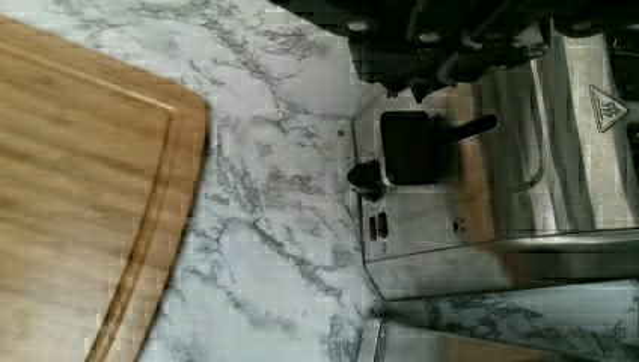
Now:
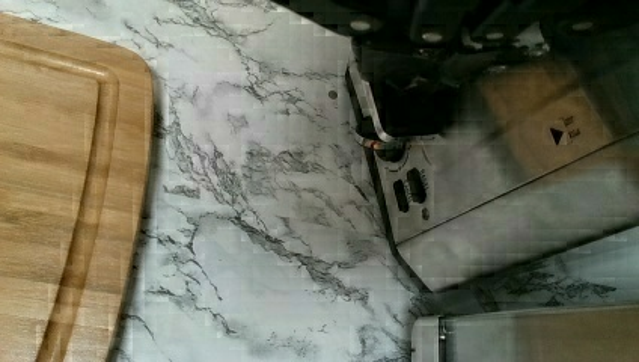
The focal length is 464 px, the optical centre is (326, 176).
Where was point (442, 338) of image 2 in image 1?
[381, 336]
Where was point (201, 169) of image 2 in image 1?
[232, 184]
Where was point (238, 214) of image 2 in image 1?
[255, 221]
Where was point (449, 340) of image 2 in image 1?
[386, 338]
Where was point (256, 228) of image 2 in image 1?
[267, 233]
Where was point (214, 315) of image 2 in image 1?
[228, 293]
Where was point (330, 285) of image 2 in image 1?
[314, 282]
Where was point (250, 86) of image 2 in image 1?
[278, 121]
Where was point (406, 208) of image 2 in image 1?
[374, 238]
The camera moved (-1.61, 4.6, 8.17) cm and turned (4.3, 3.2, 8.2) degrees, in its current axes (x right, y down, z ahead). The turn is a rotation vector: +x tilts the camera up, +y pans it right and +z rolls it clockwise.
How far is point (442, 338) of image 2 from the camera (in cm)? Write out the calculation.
In image 1: (381, 336)
Lens distortion: small
With the camera's turn undone = (381, 336) rotated by (-4.3, -3.2, -8.2) degrees = (381, 367)
Parallax in x = 381 − 442 = -61 px
Pixels from centre = 381 − 326 = 55 px
Depth = (focal length × move right − pixels from centre × move ahead) ÷ parallax = (464 × (-1.61) − 55 × 8.17) ÷ (-61) = (-747.04 − 449.35) ÷ (-61) = -1196.39 ÷ (-61) = 19.6 cm
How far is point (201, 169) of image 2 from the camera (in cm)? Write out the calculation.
In image 1: (232, 184)
Lens distortion: small
With the camera's turn undone = (232, 184) rotated by (-4.3, -3.2, -8.2) degrees = (209, 235)
Parallax in y = 235 − 169 = 66 px
Pixels from centre = 235 − 176 = 59 px
Depth = (focal length × move down − pixels from centre × move ahead) ÷ parallax = (464 × 4.6 − 59 × 8.17) ÷ 66 = (2134.4 − 482.03) ÷ 66 = 1652.37 ÷ 66 = 25.0 cm
